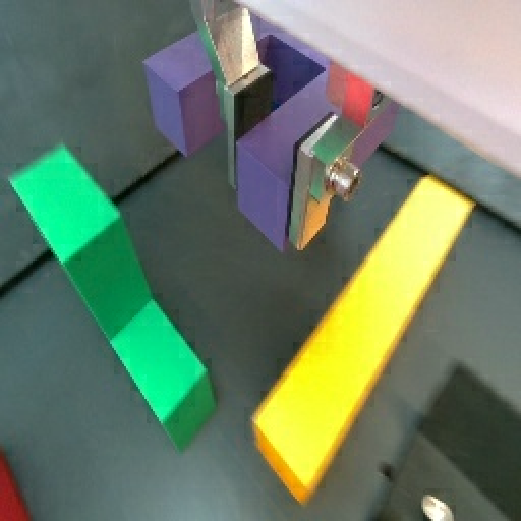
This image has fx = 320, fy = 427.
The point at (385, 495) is 0 millimeters above the table.
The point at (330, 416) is 37 millimeters above the table.
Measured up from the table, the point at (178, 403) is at 44 millimeters.
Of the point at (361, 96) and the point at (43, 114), the point at (43, 114) is lower.
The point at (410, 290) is 37 millimeters above the table.
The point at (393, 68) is 176 millimeters above the table.
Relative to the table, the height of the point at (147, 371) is 45 millimeters.
